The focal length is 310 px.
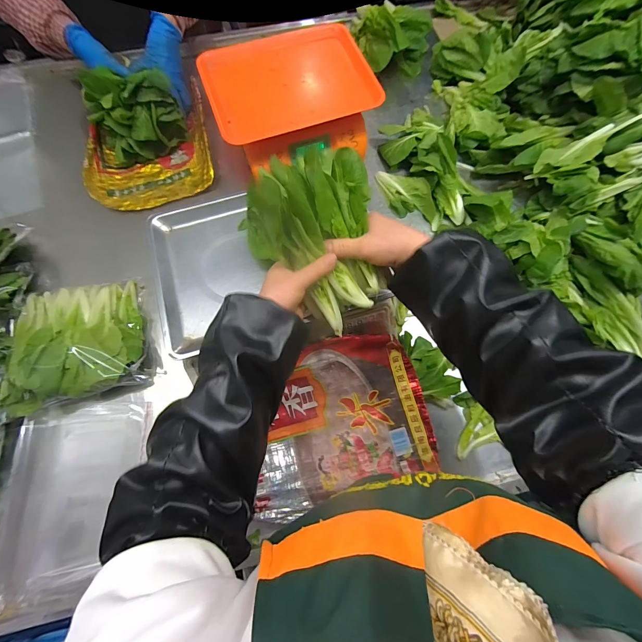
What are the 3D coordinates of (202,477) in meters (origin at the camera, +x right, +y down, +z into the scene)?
(-0.104, 0.137, 0.269)

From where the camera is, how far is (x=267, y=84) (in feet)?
1.863

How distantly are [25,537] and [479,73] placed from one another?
3.748 ft

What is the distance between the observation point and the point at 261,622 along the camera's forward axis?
18.3 cm

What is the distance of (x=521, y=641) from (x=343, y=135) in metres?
0.665

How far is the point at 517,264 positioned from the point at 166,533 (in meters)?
0.563

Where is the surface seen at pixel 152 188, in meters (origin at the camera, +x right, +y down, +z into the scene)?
(-0.344, -0.269, 0.634)

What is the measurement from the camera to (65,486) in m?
0.464

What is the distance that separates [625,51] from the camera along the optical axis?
47.5cm

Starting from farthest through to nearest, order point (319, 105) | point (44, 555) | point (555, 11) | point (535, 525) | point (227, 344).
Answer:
1. point (555, 11)
2. point (319, 105)
3. point (44, 555)
4. point (227, 344)
5. point (535, 525)

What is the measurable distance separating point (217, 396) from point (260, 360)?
0.054 meters

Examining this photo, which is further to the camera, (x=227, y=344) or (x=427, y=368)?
(x=427, y=368)

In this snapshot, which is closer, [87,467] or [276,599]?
[276,599]

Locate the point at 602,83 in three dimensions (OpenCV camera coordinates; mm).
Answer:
(458, -386, 502)

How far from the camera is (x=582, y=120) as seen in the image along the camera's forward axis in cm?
55.1

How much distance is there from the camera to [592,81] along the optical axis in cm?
50.9

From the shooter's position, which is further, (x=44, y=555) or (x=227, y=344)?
(x=44, y=555)

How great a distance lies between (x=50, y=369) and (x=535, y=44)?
1070mm

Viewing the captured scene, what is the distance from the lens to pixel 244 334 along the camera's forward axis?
0.325 metres

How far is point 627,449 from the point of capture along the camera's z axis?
200 mm

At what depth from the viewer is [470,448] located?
466 millimetres

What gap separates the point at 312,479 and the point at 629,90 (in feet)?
2.656

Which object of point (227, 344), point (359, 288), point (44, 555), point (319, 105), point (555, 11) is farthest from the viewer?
point (555, 11)
